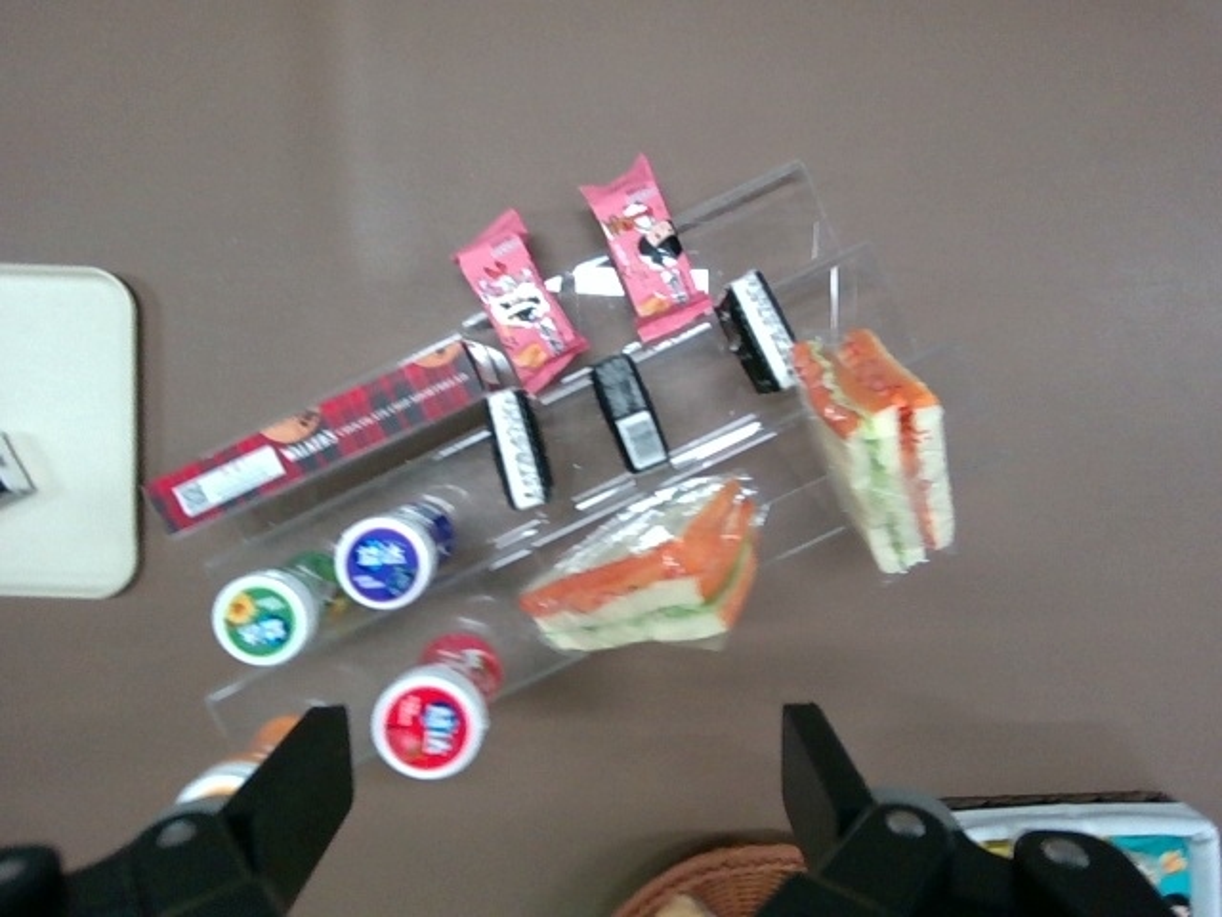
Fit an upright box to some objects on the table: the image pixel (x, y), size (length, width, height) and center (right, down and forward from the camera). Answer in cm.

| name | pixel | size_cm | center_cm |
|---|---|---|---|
| white plastic container | [384, 562] | [5.8, 5.5, 17.0] | [-13.1, 5.6, 51.4] |

